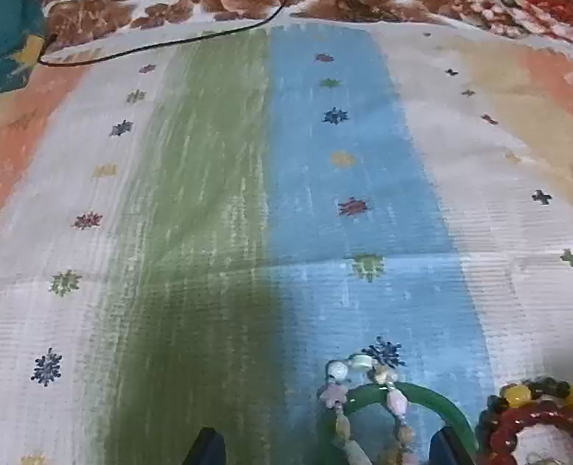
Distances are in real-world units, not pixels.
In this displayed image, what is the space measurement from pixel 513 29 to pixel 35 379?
0.715 meters

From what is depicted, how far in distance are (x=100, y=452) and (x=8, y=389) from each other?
2.93 inches

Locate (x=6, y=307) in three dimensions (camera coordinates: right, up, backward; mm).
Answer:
(-181, -38, -250)

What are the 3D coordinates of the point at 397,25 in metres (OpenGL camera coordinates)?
(0.139, 0.285, -0.553)

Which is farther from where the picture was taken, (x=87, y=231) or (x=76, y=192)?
(x=76, y=192)

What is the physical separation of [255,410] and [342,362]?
5.1 centimetres

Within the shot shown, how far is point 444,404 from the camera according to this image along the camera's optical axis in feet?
0.660

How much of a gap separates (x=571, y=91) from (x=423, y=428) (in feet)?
1.524

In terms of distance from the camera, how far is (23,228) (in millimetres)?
301

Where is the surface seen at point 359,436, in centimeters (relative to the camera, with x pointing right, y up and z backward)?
(3.4, -9.5, -19.4)

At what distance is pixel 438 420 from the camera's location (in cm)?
19.7

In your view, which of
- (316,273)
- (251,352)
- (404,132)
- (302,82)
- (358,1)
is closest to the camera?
(251,352)

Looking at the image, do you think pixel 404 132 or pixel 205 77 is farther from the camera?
pixel 205 77

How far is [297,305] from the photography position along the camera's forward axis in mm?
248

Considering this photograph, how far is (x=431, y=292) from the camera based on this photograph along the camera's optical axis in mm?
250

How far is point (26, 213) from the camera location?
31.3 cm

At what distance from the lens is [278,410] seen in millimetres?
205

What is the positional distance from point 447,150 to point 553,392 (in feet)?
0.689

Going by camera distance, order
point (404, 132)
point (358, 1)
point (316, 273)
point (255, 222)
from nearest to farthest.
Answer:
point (316, 273) → point (255, 222) → point (404, 132) → point (358, 1)

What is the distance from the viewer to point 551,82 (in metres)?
0.463

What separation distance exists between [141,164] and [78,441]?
21.7 cm

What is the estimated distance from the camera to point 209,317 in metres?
0.245
